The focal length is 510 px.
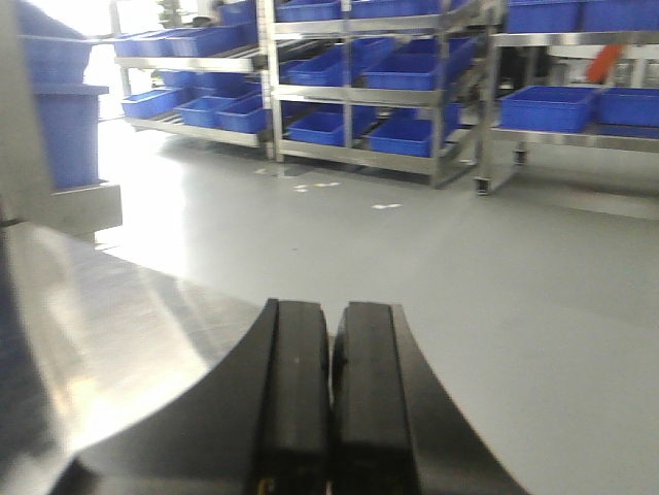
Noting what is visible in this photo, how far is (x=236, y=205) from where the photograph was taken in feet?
9.425

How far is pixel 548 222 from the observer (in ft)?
8.015

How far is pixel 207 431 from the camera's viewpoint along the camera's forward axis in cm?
7.2

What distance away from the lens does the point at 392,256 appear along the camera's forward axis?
86.05 inches

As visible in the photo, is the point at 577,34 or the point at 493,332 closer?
the point at 493,332

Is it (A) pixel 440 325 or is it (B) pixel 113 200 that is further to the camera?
(A) pixel 440 325

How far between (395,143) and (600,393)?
1.908m

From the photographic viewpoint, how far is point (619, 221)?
2.407 metres

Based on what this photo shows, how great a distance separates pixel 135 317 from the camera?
0.402 metres

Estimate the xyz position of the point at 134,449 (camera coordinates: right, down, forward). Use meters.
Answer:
(-0.025, 0.029, 0.067)

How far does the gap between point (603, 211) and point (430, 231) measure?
87.1 centimetres

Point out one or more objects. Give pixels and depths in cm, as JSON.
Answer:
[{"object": "steel bench", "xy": [113, 320], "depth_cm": 39.8}]

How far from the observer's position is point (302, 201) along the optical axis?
2878 millimetres

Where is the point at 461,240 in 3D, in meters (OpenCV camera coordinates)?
(0.609, 0.077, 2.293)

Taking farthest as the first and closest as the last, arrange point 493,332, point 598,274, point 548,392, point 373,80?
point 373,80 → point 598,274 → point 493,332 → point 548,392

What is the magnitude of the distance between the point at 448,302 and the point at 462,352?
0.922 ft

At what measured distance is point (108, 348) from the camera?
14.50 inches
